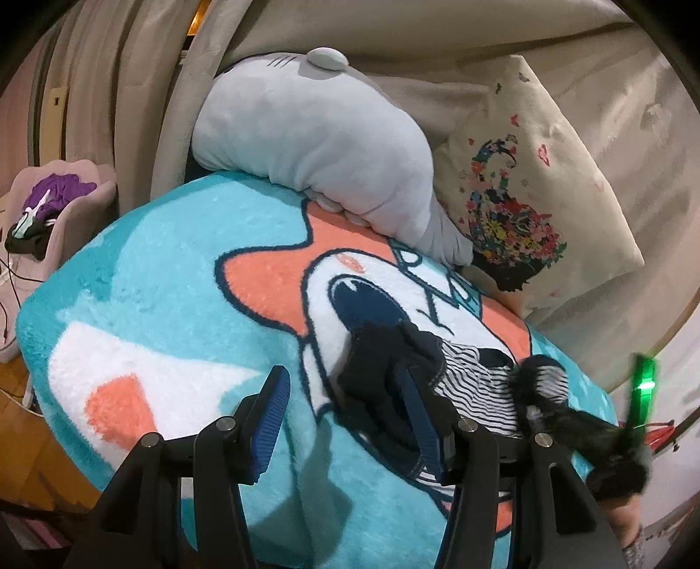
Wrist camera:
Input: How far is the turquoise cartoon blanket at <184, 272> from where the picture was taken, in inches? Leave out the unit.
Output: 7.5
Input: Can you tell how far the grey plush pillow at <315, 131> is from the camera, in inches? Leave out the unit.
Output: 10.0
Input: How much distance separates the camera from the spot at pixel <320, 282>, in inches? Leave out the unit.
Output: 10.2
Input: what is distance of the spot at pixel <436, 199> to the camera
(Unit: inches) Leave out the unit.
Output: 13.4
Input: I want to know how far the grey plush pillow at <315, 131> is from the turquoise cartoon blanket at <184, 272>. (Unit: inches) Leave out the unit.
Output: 7.9
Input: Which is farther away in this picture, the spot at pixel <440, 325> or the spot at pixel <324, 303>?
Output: spot at pixel <440, 325>
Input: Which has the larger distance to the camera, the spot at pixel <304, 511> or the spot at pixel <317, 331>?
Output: spot at pixel <317, 331>
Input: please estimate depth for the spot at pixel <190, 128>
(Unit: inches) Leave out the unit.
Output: 10.8
